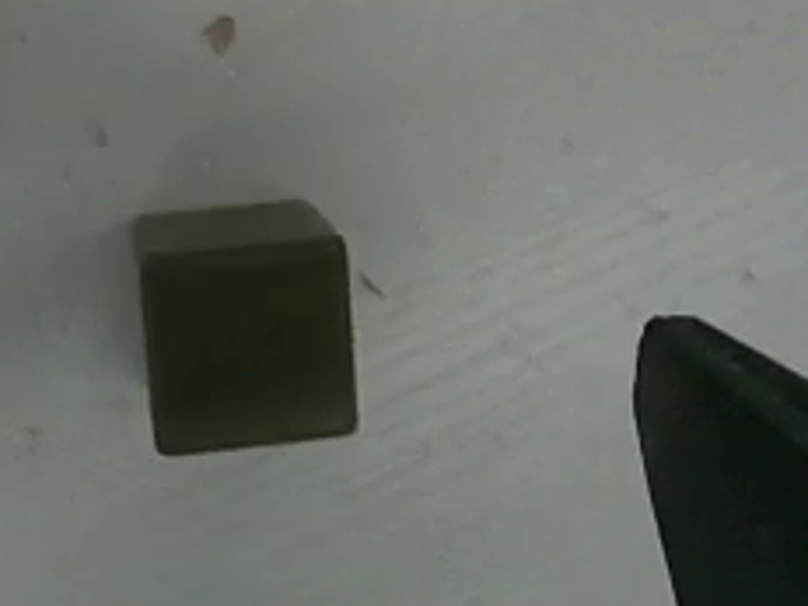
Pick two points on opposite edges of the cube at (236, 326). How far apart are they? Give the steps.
True size ≈ 2.9 cm
Edge pixels: (145, 337), (350, 314)
Apparent size = √((350 − 145)² + (337 − 314)²) = 206 px
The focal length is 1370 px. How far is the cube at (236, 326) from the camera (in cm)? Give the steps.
Distance = focal length × true size ÷ apparent size = 1370 × 2.9 ÷ 206 = 19.3 cm
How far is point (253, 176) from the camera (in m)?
0.217
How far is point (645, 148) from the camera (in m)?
0.227
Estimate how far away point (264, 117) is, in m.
0.216
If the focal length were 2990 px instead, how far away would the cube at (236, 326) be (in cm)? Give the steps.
Distance = focal length × true size ÷ apparent size = 2990 × 2.9 ÷ 206 = 42.1 cm
